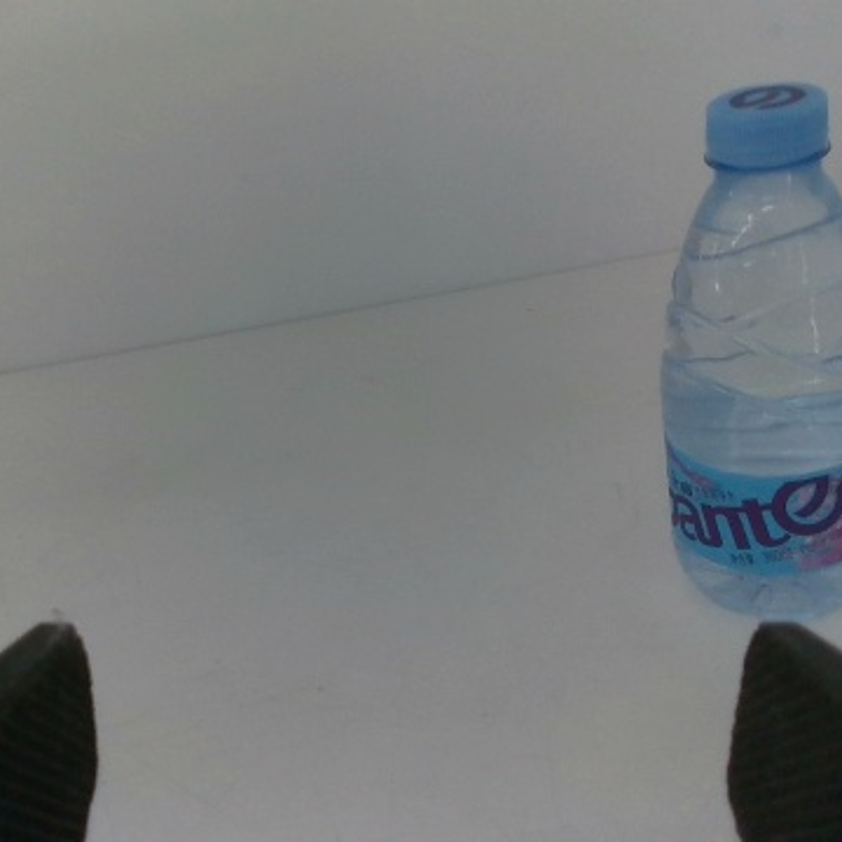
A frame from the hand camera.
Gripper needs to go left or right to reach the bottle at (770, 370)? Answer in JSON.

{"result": "right"}

